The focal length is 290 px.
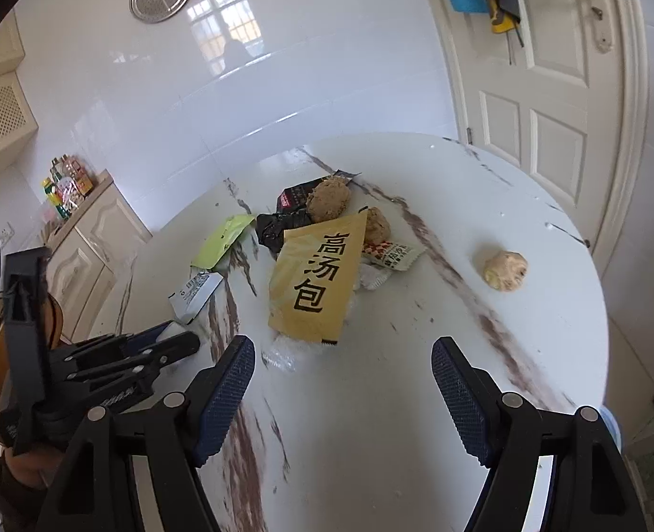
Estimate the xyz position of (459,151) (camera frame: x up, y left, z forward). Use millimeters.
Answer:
(129, -148, 290)

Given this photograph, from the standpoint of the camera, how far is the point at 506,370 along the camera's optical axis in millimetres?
127

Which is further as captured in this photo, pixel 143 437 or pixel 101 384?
pixel 101 384

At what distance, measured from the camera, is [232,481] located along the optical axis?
0.438ft

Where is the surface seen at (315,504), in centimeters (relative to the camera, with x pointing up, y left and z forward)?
(-12.1, 0.7, 11.3)

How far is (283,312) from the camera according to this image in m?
0.180

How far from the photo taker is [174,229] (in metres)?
0.419

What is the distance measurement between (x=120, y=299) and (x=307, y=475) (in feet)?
1.179

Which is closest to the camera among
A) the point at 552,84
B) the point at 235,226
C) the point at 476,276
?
the point at 476,276

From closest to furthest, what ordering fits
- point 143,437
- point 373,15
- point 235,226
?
1. point 143,437
2. point 235,226
3. point 373,15

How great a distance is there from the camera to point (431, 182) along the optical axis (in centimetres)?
26.5

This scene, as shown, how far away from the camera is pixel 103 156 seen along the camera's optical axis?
1.057 m

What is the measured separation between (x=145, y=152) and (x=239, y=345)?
1.436 m

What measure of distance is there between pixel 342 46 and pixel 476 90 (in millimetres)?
612

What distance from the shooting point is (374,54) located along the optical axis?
105.1cm

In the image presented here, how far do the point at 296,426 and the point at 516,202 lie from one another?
235 millimetres

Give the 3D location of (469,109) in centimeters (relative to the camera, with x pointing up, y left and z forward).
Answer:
(74.3, -66.4, 113.1)

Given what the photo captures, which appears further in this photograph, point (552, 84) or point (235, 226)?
point (552, 84)

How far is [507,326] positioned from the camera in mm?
143

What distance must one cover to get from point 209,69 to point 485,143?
128.2cm

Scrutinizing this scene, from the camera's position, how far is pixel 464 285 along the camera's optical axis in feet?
0.572

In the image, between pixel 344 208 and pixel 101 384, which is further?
pixel 344 208

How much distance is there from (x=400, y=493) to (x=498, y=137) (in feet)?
4.362
